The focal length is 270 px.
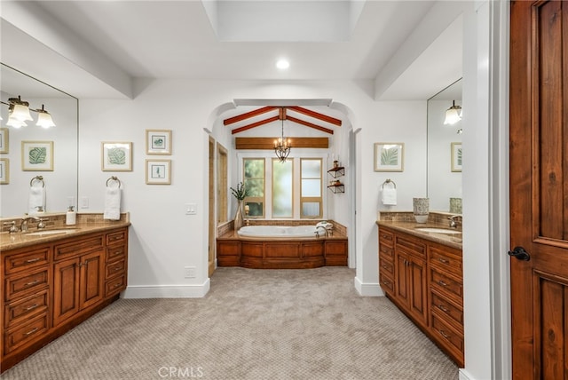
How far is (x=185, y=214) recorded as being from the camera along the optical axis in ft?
10.7

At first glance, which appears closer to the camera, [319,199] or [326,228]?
[326,228]

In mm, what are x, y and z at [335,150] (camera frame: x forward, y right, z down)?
(5824, 1089, -843)

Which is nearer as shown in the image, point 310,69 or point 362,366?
point 362,366

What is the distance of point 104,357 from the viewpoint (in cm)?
204

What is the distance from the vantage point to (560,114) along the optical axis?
1180mm

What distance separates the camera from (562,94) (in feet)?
3.84

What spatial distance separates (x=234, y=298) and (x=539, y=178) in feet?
9.57

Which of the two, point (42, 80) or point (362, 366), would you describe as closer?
point (362, 366)

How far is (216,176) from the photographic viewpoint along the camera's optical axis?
4.76 meters

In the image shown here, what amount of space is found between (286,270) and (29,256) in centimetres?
316

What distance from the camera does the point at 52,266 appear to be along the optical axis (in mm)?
2193

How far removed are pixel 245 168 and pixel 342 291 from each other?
378cm

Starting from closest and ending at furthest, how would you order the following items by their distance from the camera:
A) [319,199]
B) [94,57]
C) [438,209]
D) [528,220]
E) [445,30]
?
[528,220]
[445,30]
[94,57]
[438,209]
[319,199]

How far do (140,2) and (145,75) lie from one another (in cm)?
138

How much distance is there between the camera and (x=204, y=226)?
3.32 metres

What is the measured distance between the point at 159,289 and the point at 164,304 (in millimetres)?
243

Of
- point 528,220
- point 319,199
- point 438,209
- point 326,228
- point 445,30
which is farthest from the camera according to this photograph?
point 319,199

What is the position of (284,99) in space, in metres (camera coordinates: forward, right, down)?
(3.35, 0.01, -1.11)

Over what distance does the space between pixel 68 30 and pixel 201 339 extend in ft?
9.15

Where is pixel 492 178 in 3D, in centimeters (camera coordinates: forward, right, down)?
(146, 111, -6)

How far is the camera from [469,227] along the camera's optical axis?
5.42 ft

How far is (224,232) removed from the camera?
203 inches
